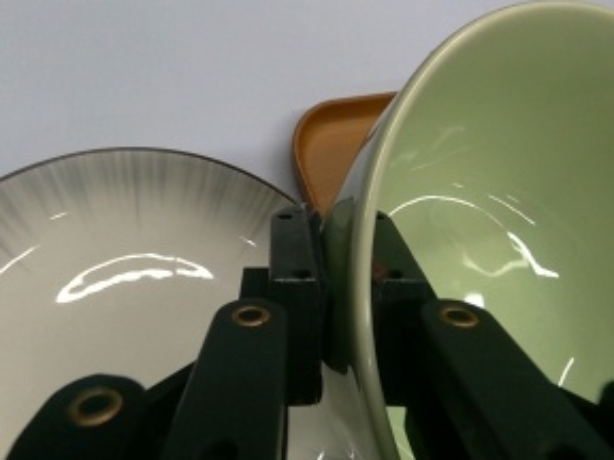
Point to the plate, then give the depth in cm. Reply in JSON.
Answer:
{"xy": [43, 318], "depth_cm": 17.2}

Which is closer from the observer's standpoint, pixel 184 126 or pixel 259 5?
pixel 184 126

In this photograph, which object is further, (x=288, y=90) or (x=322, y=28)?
(x=322, y=28)

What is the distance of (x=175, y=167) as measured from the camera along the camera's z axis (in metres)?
0.187

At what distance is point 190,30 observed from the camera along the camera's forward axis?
244 mm

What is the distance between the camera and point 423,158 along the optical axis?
0.152m

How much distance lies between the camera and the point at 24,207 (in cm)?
16.9

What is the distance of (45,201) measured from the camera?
0.173 m

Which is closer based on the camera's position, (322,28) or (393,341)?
(393,341)

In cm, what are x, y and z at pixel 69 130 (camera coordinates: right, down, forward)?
(-10.9, -4.5, 20.4)

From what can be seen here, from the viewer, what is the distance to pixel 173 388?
66 millimetres

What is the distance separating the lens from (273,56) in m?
0.256

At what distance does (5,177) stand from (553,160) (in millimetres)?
193

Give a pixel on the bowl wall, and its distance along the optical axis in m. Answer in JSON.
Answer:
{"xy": [566, 231], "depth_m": 0.170}

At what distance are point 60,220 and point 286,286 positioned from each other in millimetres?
139

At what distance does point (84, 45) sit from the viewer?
8.70 inches

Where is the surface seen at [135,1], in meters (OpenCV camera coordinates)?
(-0.092, -0.123, 0.240)

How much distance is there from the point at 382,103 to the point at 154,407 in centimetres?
22.6

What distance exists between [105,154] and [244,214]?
0.060 m
